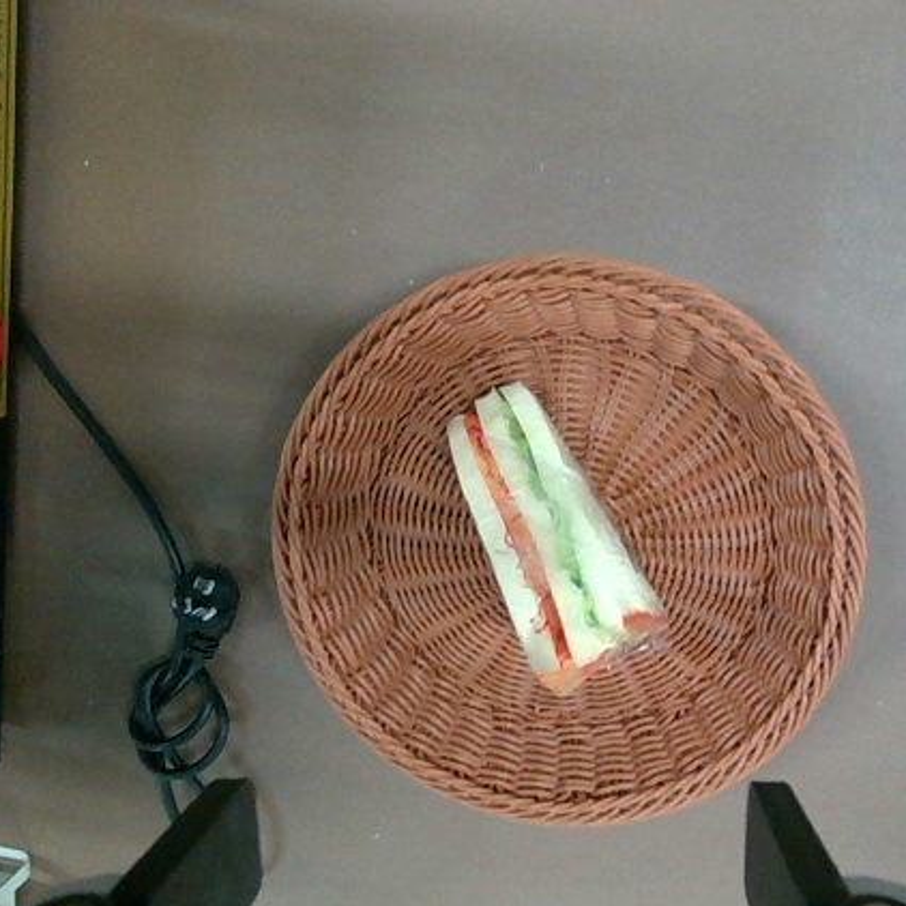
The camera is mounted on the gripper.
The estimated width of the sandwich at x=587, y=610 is 0.058 m.
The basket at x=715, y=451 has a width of 0.290 m.
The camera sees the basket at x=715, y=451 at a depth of 0.427 m.
